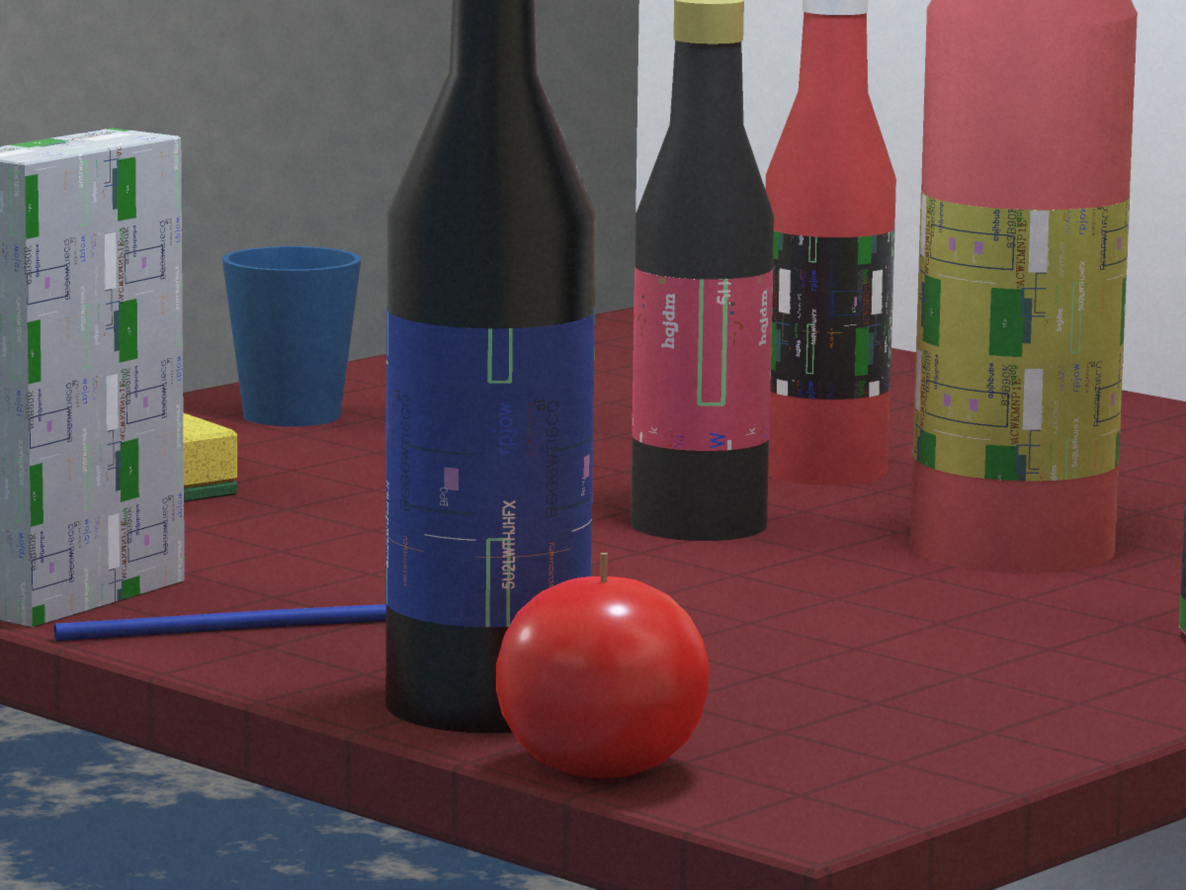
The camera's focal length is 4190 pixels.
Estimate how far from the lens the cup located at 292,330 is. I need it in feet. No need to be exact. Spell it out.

seven feet

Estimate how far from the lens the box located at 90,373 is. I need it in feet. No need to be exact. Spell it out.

five feet

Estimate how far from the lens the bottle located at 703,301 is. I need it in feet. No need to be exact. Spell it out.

six feet

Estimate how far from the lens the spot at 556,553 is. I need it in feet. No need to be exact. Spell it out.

five feet

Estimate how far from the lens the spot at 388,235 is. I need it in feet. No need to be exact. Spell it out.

five feet

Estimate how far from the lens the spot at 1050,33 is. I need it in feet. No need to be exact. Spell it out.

six feet

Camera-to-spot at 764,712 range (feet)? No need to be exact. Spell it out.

five feet

